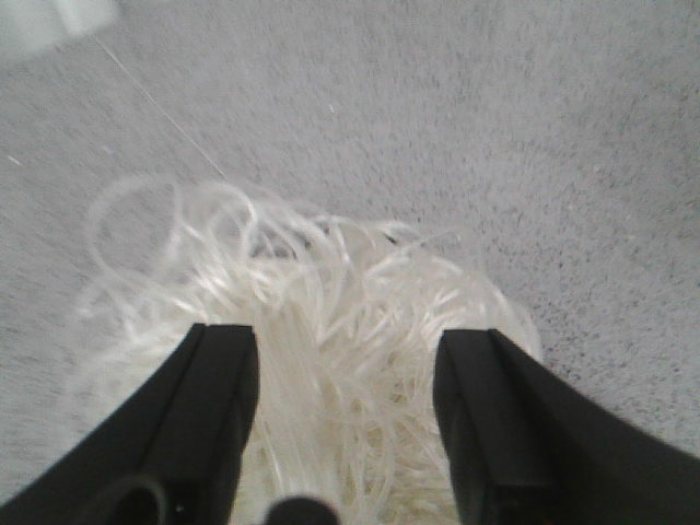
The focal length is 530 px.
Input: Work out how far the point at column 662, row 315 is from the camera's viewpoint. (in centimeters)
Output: 28.4cm.
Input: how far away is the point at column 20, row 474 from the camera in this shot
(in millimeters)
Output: 239mm.
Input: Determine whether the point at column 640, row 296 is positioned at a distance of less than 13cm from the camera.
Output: Nope.
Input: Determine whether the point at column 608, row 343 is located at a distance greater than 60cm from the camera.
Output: Nope.
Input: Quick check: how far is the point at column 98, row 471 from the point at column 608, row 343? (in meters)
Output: 0.264m.
